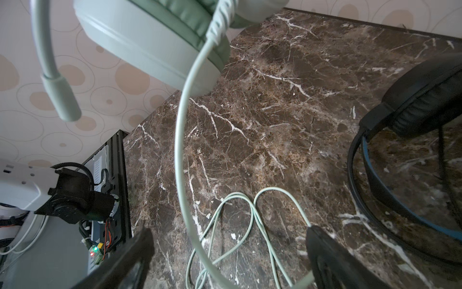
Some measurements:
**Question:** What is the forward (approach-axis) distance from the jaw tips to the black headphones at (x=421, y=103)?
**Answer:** Approximately 116 mm.

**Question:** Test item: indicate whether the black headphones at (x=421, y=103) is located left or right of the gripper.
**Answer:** Easy: right.

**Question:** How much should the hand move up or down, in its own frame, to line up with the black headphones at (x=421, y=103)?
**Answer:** Move 42 mm up.

